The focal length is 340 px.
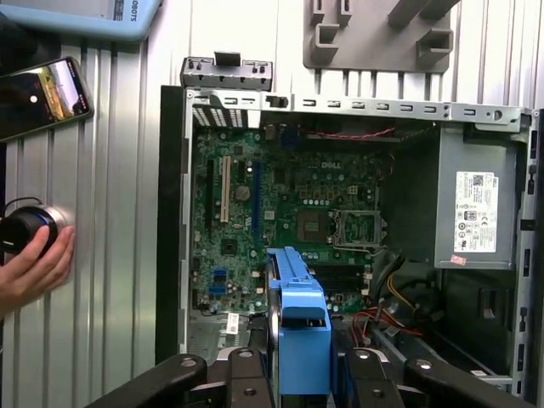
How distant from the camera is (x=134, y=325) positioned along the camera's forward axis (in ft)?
1.524

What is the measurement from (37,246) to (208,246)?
206mm

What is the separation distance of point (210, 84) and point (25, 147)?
11.76 inches

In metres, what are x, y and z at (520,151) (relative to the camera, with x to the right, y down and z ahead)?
(0.238, -0.054, 0.318)

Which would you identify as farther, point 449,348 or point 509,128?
point 449,348

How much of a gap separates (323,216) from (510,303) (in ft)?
0.737

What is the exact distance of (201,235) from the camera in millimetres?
447

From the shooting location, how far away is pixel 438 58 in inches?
17.64

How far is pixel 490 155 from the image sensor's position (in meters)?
0.321

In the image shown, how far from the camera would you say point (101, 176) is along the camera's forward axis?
45.7 cm

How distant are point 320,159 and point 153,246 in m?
0.257

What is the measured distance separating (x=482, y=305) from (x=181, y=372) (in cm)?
32.9

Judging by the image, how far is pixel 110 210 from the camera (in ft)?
1.505

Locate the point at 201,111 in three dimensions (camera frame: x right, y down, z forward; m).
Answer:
(-0.077, -0.104, 0.362)

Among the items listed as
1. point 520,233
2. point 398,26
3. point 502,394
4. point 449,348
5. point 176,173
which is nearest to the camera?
point 502,394

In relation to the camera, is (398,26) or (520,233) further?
(398,26)

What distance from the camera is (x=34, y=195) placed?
1.479ft

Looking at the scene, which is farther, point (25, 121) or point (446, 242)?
point (25, 121)

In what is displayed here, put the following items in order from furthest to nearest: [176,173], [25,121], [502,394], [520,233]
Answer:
[25,121]
[520,233]
[176,173]
[502,394]

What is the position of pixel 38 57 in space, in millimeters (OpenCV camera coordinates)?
(-309, -200, 440)

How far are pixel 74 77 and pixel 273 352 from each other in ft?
1.513

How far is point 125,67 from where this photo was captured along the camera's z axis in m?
0.454

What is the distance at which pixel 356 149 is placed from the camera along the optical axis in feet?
1.298
